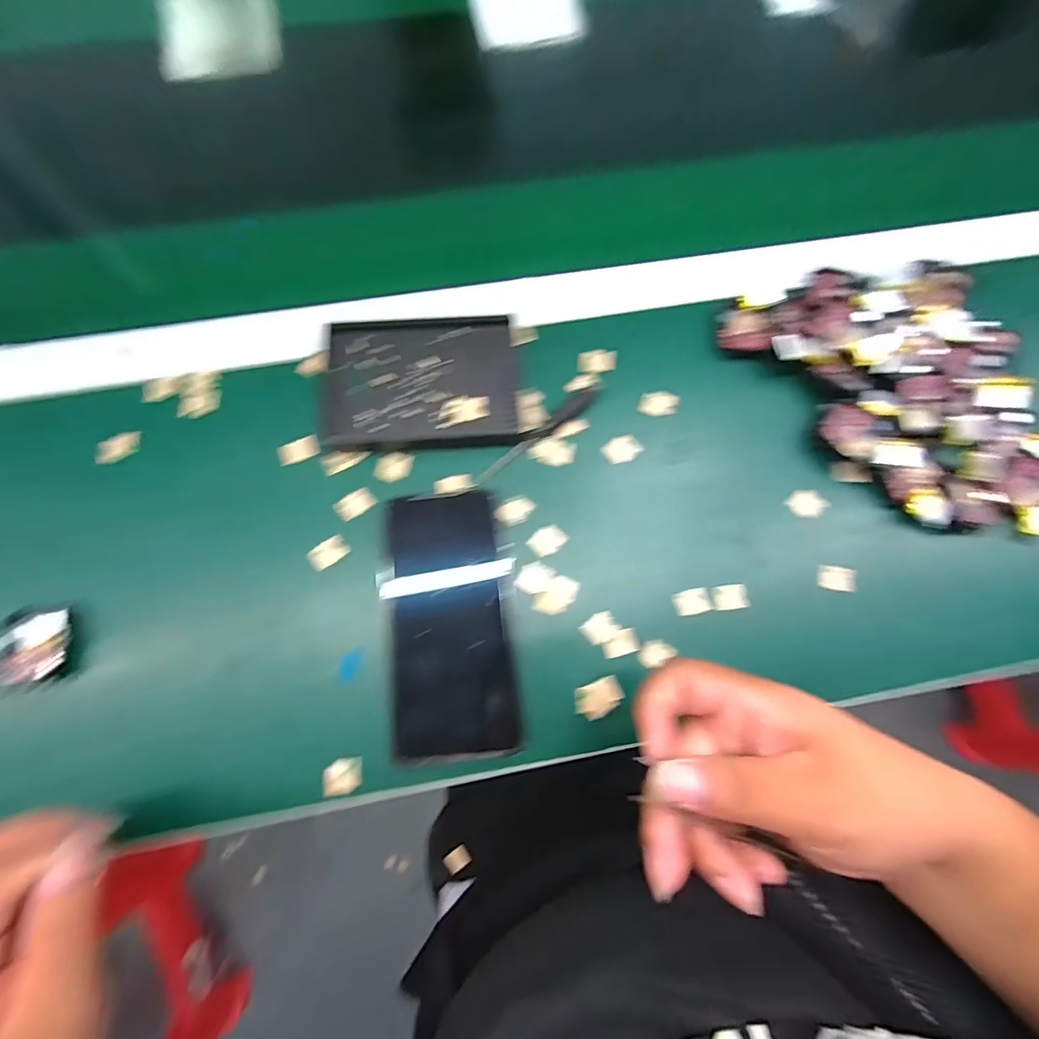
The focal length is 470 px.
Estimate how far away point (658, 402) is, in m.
0.34
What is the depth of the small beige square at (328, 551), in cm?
31.1
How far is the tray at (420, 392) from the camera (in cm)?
32.9
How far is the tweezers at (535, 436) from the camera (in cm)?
32.9
